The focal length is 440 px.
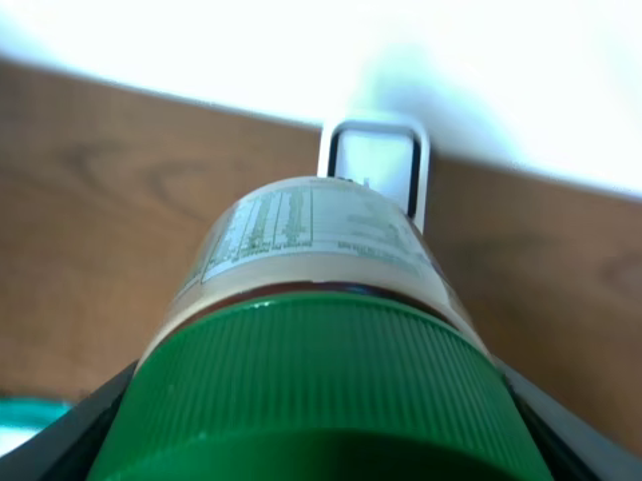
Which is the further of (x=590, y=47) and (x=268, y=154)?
(x=268, y=154)

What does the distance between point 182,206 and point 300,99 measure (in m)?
0.157

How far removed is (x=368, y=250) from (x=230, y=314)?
1.07 inches

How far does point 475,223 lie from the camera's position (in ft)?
1.382

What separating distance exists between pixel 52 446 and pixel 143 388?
0.045ft

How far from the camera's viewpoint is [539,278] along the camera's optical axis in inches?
15.86

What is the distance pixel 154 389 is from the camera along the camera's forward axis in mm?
60

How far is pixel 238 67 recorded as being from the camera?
41.4 centimetres

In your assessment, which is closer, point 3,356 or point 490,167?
point 3,356

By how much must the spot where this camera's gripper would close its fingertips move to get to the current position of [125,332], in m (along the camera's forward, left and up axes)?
(0.271, 0.165, -0.044)

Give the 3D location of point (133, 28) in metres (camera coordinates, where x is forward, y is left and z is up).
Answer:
(0.402, 0.178, 0.201)

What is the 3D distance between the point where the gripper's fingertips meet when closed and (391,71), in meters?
0.337

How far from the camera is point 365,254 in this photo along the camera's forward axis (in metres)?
0.076

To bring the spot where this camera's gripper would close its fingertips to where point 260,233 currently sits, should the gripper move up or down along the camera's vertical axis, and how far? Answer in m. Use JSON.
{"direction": "up", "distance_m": 0.036}

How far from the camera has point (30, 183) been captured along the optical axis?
416mm

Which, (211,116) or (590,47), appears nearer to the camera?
(590,47)

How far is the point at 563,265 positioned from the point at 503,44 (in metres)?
0.209

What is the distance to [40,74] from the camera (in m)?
0.470

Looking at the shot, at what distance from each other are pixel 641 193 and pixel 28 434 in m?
0.592

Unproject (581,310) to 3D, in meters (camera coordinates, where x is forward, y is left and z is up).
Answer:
(0.393, -0.233, -0.063)

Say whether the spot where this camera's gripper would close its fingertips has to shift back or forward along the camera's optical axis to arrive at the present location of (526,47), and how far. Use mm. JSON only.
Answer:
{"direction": "forward", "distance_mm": 228}

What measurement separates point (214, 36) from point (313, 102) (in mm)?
110

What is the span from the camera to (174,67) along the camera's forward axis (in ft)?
1.438

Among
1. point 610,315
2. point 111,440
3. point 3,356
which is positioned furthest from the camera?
point 610,315

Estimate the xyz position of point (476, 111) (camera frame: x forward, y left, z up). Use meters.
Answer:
(0.392, -0.140, 0.116)

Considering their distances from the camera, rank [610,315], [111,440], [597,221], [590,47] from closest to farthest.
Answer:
1. [111,440]
2. [590,47]
3. [610,315]
4. [597,221]

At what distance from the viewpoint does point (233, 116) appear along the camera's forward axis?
0.458 metres
